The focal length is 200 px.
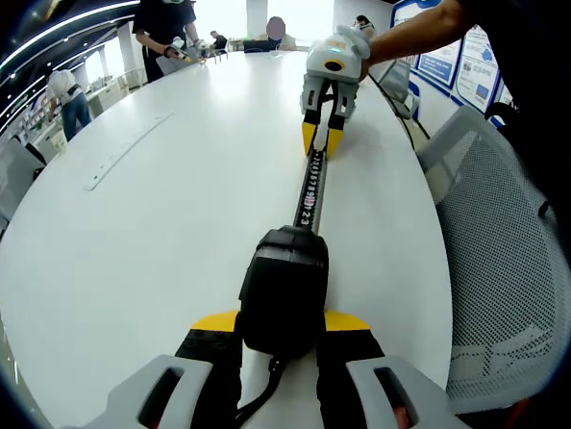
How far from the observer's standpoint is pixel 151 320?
5.72 inches

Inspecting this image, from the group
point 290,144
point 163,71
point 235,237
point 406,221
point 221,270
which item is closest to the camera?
point 221,270

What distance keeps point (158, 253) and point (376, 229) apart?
25.3 centimetres

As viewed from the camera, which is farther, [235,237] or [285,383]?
[235,237]

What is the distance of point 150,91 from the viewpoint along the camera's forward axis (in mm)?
635

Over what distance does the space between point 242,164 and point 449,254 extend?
349mm

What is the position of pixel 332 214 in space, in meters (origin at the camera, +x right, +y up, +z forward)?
(0.055, 0.000, 0.234)

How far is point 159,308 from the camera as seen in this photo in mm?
154

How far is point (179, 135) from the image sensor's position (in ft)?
1.143

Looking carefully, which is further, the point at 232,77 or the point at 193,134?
the point at 232,77

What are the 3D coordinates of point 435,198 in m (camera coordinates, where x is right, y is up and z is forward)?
(0.302, 0.033, 0.326)

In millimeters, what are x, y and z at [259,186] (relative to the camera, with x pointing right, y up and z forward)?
(-34, 37, 258)

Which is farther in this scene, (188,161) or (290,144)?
(290,144)

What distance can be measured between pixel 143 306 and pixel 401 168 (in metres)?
0.411

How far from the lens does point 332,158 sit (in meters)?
0.304

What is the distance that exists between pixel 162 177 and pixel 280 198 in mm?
187

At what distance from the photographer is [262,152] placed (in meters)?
0.306

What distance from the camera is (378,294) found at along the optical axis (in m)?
0.175

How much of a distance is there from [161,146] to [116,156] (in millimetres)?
126

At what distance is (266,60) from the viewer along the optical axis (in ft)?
3.109

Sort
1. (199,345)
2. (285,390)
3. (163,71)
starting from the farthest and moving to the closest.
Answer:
1. (163,71)
2. (285,390)
3. (199,345)

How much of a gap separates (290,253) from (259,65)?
3.455 feet

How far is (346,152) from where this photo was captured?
0.318 m
